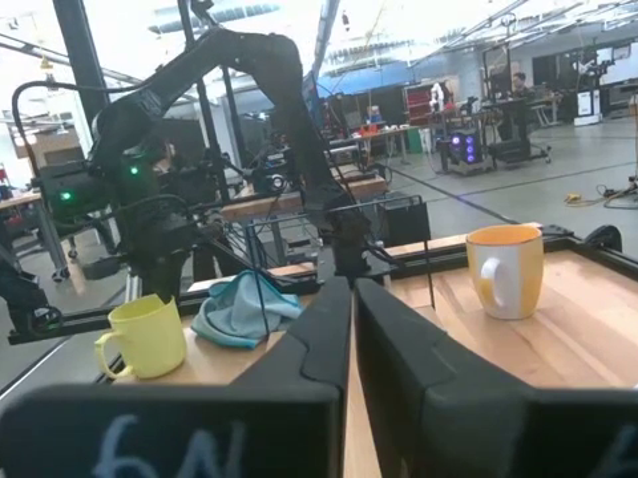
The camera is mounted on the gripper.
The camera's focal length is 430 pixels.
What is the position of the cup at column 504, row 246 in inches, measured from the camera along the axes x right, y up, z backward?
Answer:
(9.2, -0.3, -20.1)
